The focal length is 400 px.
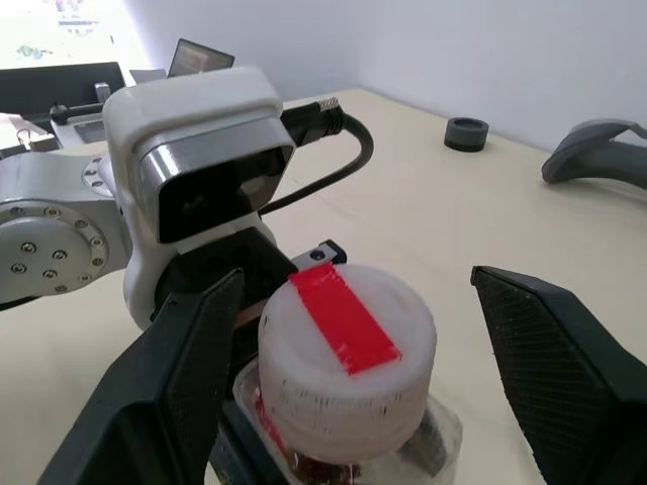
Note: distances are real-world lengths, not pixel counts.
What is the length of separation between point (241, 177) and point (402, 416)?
77 mm

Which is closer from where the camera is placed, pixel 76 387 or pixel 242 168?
pixel 242 168

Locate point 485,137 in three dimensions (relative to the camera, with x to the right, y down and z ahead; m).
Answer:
(0.252, -0.162, 0.603)

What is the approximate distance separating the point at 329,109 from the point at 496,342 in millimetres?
88

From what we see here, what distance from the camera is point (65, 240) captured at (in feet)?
0.549

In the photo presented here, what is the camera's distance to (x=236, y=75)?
4.52 inches

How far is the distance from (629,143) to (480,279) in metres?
0.525

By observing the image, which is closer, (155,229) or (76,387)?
(155,229)

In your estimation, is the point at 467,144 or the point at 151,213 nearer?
the point at 151,213

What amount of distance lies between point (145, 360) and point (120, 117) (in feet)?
0.218

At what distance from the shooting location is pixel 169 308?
0.076 m

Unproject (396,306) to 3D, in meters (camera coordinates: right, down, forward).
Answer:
(0.019, 0.016, 0.100)

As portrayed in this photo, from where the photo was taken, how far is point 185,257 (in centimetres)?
14.6

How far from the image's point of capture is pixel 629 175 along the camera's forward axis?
47.4 cm

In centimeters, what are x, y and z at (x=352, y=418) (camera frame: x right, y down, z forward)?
(0.7, 3.6, 8.3)

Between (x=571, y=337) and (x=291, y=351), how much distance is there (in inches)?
2.16

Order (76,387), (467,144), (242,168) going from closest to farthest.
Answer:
1. (242,168)
2. (76,387)
3. (467,144)

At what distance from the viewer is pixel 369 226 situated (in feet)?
1.407

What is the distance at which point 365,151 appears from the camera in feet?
0.534

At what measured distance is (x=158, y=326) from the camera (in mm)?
71

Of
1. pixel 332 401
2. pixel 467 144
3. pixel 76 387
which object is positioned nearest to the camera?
pixel 332 401

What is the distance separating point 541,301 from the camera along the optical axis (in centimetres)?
7.5
